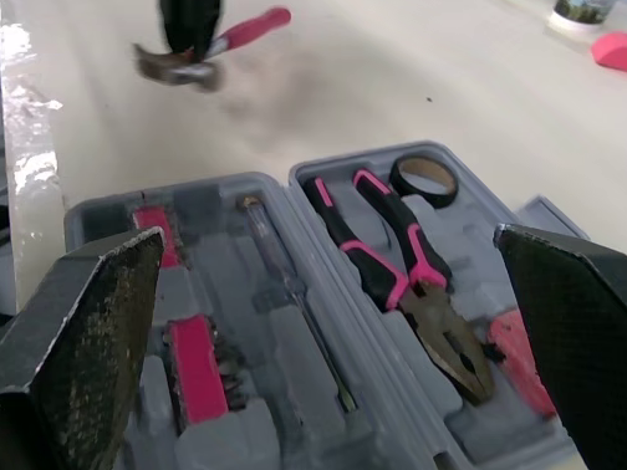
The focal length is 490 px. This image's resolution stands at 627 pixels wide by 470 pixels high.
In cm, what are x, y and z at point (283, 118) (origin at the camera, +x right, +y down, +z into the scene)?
(-2.5, -9.3, 38.2)

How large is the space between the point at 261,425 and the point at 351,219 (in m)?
0.134

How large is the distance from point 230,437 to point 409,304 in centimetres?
10.6

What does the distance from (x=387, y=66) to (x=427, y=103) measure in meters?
0.067

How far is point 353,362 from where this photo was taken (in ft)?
0.729

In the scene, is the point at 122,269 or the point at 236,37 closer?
the point at 122,269

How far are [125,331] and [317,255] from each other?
0.612ft

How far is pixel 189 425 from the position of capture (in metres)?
0.194

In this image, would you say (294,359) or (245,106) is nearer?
(294,359)

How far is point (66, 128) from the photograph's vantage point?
1.131 ft

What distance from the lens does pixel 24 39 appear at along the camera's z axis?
1.413 ft

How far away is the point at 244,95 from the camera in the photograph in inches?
15.62

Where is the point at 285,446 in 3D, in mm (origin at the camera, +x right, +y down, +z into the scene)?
(-12, 85, 200)

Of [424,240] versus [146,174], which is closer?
[424,240]

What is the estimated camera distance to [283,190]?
0.292 m

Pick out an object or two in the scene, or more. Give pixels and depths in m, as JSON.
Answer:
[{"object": "pliers", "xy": [394, 276], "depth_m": 0.252}, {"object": "open case", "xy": [258, 435], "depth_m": 0.195}, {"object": "tape roll", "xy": [423, 177], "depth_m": 0.326}, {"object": "hammer", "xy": [184, 62], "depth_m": 0.335}]

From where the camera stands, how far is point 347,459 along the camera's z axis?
0.200m

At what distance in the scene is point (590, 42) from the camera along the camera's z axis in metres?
0.593
